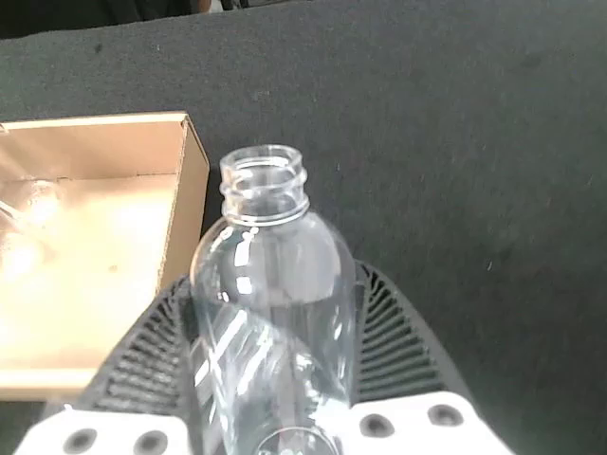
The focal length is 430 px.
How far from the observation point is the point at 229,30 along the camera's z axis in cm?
35.9

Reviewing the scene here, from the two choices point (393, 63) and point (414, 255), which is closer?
point (414, 255)

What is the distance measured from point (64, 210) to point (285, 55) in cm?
19.5

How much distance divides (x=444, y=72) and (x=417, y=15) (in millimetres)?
66

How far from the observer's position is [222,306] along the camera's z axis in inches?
4.45

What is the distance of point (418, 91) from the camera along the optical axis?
29.5 cm

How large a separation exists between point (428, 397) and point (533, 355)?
0.15 meters

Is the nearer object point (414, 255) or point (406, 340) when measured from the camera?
point (406, 340)

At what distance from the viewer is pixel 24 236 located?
0.917 ft

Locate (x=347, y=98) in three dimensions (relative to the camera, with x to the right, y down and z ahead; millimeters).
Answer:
(34, -88, 302)

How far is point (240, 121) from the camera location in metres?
0.31

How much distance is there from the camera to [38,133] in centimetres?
25.7

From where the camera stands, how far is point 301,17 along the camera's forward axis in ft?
1.16

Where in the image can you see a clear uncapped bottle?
(267,227)

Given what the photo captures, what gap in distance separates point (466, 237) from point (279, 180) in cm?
15.8

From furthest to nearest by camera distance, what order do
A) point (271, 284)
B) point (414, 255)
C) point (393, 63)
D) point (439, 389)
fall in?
1. point (393, 63)
2. point (414, 255)
3. point (271, 284)
4. point (439, 389)

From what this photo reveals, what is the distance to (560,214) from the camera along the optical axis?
0.24 meters

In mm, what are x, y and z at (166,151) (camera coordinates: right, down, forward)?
(-82, -45, 269)
